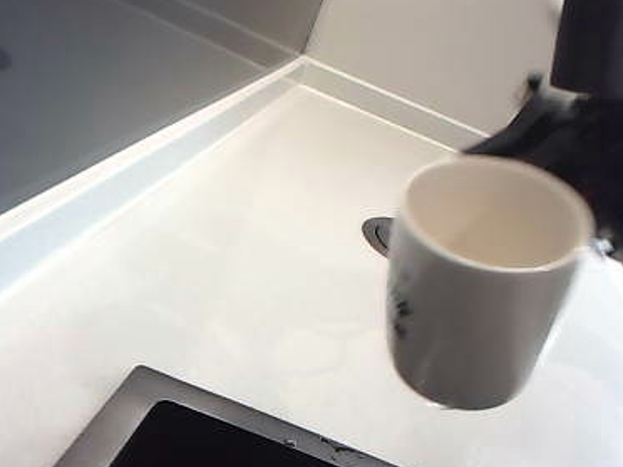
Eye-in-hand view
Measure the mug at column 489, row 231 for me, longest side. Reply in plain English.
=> Around 12.3 cm, longest side.
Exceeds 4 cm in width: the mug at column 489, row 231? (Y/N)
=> Y
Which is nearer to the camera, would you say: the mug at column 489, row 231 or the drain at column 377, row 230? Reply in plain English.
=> The closer one is the mug.
